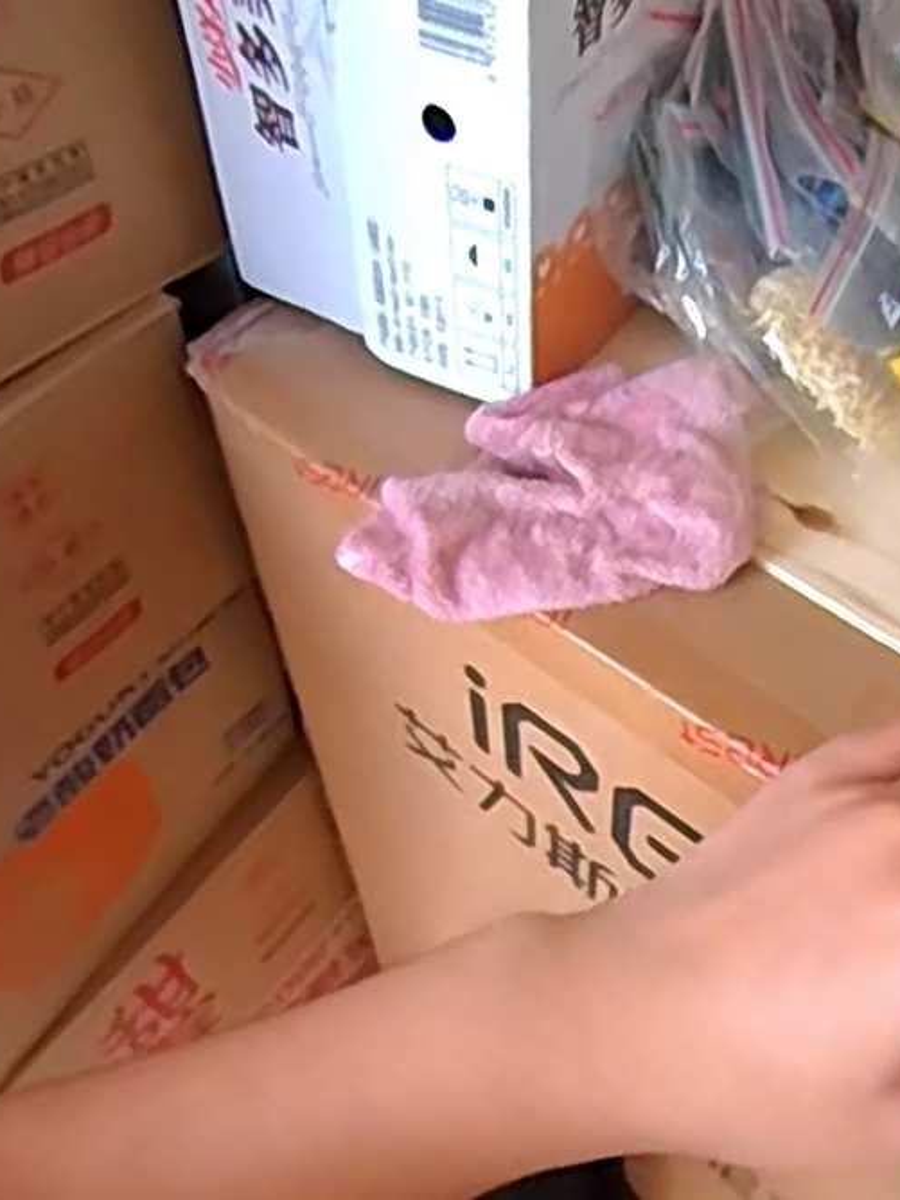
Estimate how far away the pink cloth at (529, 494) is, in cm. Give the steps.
Edges: (335, 548), (756, 497)
True span ≈ 17.7 cm
Span in pixels = √((756 − 335)² + (548 − 497)²) = 424 px
Focal length ≈ 1250 px
Depth = focal length × true span ÷ span in pixels = 1250 × 17.7 ÷ 424 = 52.2 cm
